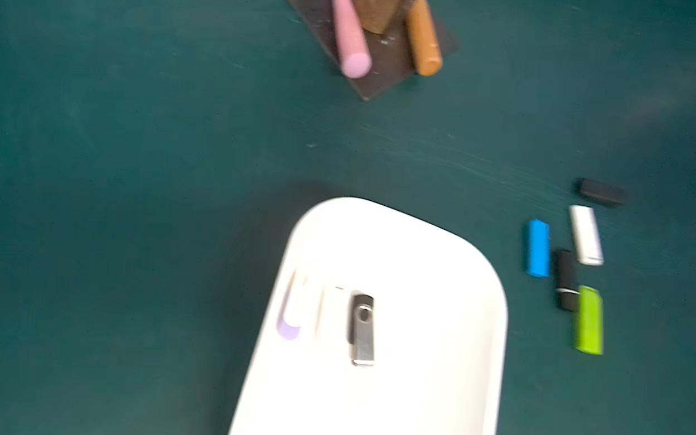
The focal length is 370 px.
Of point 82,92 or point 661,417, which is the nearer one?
point 82,92

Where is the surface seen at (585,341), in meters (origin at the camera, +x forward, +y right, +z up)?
(0.378, 0.207, -0.105)

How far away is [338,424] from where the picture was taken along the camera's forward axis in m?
0.28

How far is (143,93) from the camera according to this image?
30.5 centimetres

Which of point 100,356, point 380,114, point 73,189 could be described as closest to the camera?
point 100,356

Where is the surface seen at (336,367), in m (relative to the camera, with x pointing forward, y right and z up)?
(0.296, -0.011, -0.111)

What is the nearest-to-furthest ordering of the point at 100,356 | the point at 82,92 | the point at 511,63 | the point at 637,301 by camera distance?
1. the point at 100,356
2. the point at 82,92
3. the point at 637,301
4. the point at 511,63

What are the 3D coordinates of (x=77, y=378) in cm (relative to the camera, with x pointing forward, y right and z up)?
(23.2, -19.2, -10.7)

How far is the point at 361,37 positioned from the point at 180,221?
22.3cm

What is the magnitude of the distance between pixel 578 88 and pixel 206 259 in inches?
17.27

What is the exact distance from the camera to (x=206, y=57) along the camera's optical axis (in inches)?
13.15

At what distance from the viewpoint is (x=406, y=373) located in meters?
0.31

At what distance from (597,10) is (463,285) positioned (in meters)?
0.40

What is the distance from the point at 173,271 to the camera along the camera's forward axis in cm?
27.4

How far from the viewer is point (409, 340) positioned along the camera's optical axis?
0.32 m

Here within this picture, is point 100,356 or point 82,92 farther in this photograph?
point 82,92

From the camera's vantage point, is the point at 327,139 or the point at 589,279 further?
the point at 589,279

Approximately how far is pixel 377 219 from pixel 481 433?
15.5 cm

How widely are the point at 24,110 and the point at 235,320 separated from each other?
238 millimetres

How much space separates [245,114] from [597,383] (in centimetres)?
38.4

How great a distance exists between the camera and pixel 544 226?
39.5 cm

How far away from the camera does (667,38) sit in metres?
0.54

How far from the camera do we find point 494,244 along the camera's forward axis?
0.38m
